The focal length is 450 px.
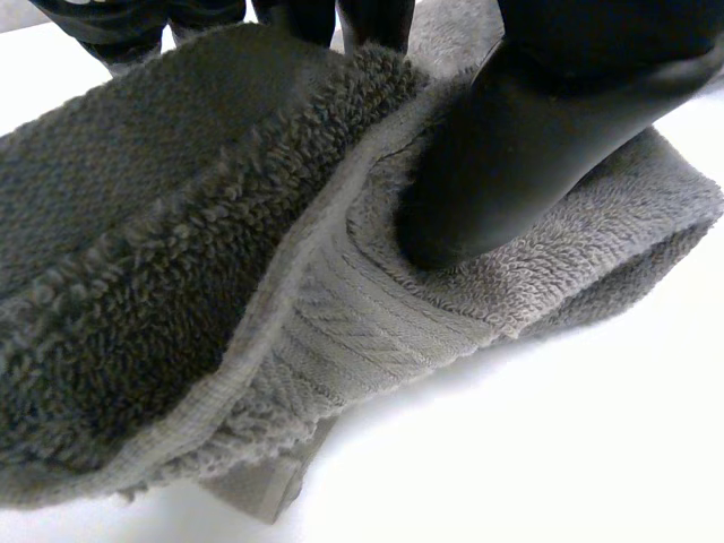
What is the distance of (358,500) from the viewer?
0.689 feet

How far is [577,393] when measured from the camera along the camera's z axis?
0.760 ft

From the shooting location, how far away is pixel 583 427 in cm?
22.5

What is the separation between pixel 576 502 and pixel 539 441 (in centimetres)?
3.1

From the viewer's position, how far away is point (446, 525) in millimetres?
206

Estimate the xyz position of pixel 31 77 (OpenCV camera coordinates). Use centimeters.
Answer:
(-34.1, -20.3, 45.2)

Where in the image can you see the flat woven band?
[341, 328]

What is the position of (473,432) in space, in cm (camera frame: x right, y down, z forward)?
(5.6, 8.0, 22.4)

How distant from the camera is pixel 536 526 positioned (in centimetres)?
20.6

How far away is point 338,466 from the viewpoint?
0.711ft

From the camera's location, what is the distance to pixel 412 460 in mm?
218

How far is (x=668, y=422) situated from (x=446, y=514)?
4.88 inches

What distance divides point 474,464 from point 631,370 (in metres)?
0.100

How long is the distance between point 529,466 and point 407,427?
6.2cm

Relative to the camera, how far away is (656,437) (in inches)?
8.75
